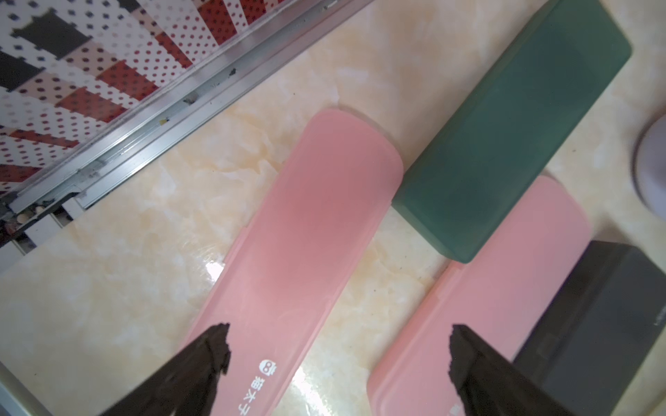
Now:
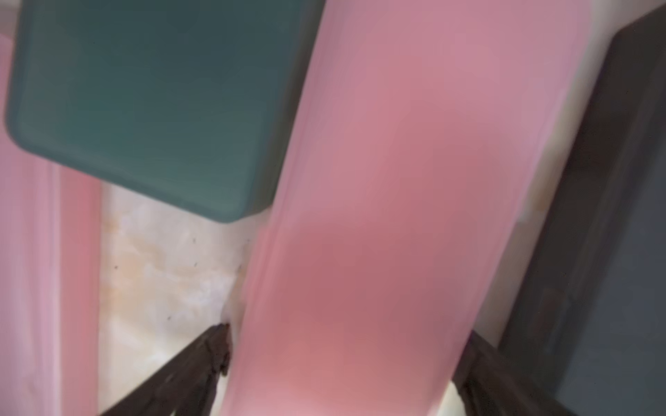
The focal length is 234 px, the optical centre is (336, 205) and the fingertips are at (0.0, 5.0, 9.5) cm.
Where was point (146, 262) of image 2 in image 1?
[378, 258]
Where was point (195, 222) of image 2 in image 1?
[410, 248]
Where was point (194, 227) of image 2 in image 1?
[408, 250]
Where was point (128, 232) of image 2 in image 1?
[376, 240]
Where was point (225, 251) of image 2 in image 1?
[417, 267]
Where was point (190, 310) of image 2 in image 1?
[387, 290]
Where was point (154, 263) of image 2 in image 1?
[381, 260]
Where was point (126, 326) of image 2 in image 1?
[350, 287]
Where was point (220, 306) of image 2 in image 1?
[402, 294]
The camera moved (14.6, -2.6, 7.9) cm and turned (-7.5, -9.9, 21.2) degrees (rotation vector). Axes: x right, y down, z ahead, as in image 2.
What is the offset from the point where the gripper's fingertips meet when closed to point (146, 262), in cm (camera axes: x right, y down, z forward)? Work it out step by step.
Same point in image 1: (378, 258)
Lens distortion: small
Corrected for the turn = (378, 258) rotated by (7.5, 9.9, -21.2) degrees = (431, 202)
Parallax in x = 431 - 146 = 285 px
Pixels from centre = 431 - 336 = 95 px
Depth = (focal length * move right - pixels from centre * move ahead) / parallax = (234 * 14.6 - 95 * 7.9) / 285 = (3416.4 - 750.5) / 285 = 2665.9 / 285 = 9.4 cm
Right of the camera ~ -7.6 cm
Down from the camera ~ 2.1 cm
Offset = (right, down, depth) - fingertips = (-7.6, 2.1, 9.4) - (0.0, 5.0, 9.5) = (-7.6, -2.9, -0.1) cm
If I closed now, would that point be between the fingertips? no
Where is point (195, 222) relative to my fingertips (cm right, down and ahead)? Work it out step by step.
Same point in image 1: (410, 248)
Lens distortion: small
Corrected for the turn = (410, 248) rotated by (7.5, 9.9, -21.2) degrees = (462, 180)
Parallax in x = 462 - 195 = 267 px
Pixels from centre = 462 - 336 = 126 px
Depth = (focal length * move right - pixels from centre * move ahead) / parallax = (234 * 14.6 - 126 * 7.9) / 267 = (3416.4 - 995.4) / 267 = 2421 / 267 = 9.1 cm
Right of the camera = (x - centre x) * depth / focal length = (195 - 336) * 9.1 / 234 = -5.5 cm
Down from the camera = (y - centre y) * depth / focal length = (222 - 205) * 9.1 / 234 = 0.7 cm
Offset = (right, down, depth) - fingertips = (-5.5, 0.7, 9.1) - (0.0, 5.0, 9.5) = (-5.5, -4.3, -0.4) cm
If I closed now, would that point be between the fingertips? no
